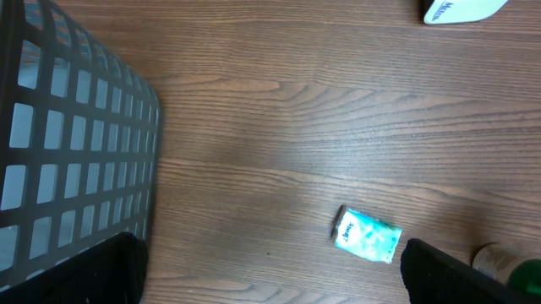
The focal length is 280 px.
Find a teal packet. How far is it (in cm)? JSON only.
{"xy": [367, 236], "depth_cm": 34.3}
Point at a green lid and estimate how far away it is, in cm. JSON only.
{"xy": [525, 279], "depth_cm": 27.2}
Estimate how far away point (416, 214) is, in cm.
36.6
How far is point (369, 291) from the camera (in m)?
0.367
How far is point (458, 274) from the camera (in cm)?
6.8
